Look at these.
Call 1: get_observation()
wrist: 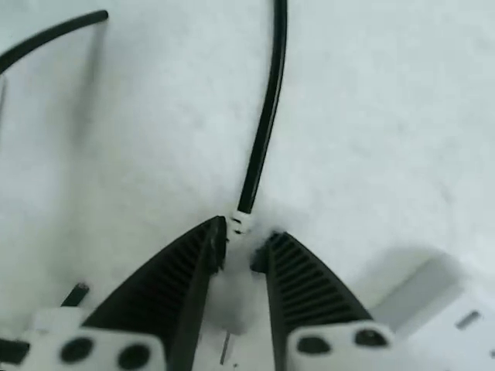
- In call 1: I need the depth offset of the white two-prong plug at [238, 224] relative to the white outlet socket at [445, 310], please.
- 3 centimetres
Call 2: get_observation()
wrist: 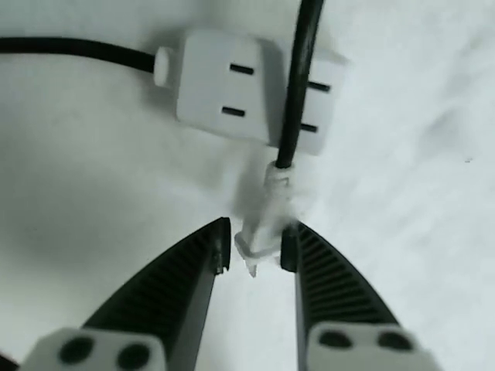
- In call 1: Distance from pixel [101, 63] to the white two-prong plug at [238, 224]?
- 7 centimetres
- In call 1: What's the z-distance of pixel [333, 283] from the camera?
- 10 centimetres
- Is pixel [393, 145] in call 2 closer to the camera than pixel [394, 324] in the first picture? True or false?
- false
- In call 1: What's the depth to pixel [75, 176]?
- 13 centimetres
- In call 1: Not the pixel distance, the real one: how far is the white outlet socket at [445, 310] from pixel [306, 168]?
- 5 centimetres
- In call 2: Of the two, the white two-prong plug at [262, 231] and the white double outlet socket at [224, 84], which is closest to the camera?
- the white double outlet socket
